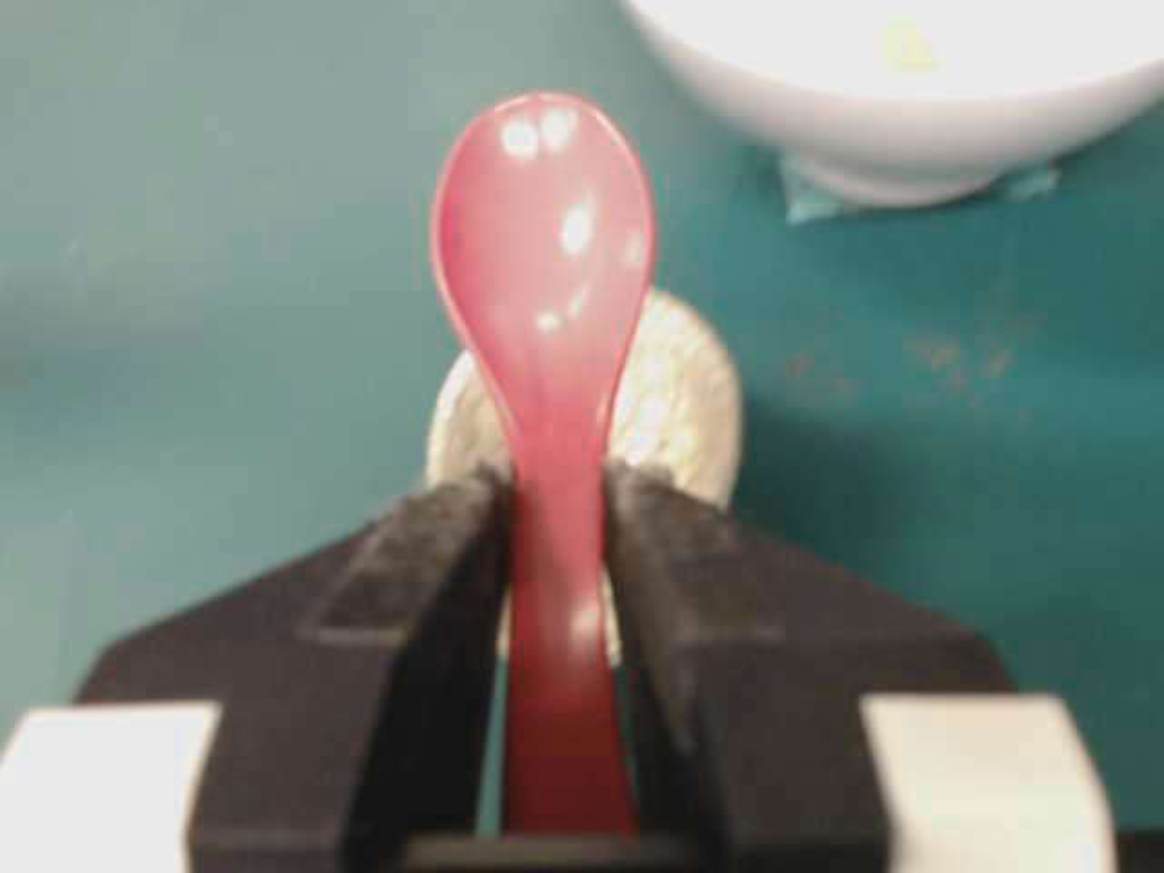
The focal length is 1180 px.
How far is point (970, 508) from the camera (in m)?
0.251
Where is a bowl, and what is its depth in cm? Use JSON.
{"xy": [910, 137], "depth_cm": 23.6}
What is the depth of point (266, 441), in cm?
28.5
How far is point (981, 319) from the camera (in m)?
0.278
